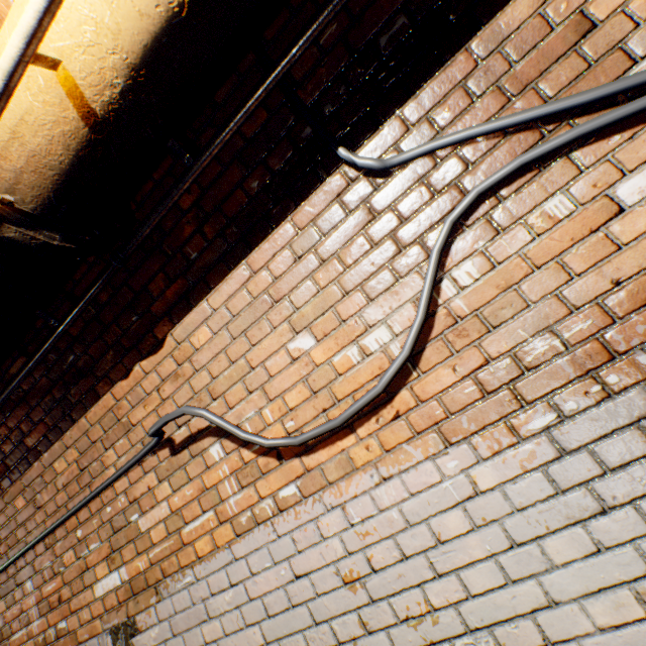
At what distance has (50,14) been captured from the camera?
713 millimetres

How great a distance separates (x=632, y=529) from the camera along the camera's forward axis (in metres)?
0.99

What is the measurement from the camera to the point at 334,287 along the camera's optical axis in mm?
1476

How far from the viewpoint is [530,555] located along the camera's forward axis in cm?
110

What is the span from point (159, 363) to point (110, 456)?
78cm

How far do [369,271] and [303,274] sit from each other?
0.32 metres

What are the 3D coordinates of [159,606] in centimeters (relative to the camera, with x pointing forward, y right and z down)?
(184, -93, 162)

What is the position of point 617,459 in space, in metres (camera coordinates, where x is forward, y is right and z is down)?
(1.02, 0.93, 0.43)

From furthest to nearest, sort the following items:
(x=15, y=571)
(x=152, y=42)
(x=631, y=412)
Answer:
(x=15, y=571) → (x=631, y=412) → (x=152, y=42)

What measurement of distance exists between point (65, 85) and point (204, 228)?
0.77 meters

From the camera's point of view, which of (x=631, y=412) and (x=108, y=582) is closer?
(x=631, y=412)

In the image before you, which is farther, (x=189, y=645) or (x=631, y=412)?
(x=189, y=645)

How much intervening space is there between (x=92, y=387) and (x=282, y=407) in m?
1.34

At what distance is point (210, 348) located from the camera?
174 centimetres

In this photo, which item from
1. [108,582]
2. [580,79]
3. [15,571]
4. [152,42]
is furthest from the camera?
[15,571]

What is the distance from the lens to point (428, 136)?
1.30 meters

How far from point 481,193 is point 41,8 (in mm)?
1312

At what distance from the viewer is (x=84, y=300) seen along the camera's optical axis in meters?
1.42

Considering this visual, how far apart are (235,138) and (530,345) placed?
1.50 m

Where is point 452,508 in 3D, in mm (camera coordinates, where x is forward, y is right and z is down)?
(1217, 489, 698)

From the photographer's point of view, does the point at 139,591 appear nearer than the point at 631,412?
No

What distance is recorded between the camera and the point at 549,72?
1146mm

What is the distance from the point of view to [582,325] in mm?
1089
